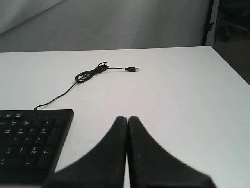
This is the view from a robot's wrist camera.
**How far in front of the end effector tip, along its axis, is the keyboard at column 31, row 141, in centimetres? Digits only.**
14.5

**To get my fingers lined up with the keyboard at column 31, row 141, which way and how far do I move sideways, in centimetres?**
left 13.9

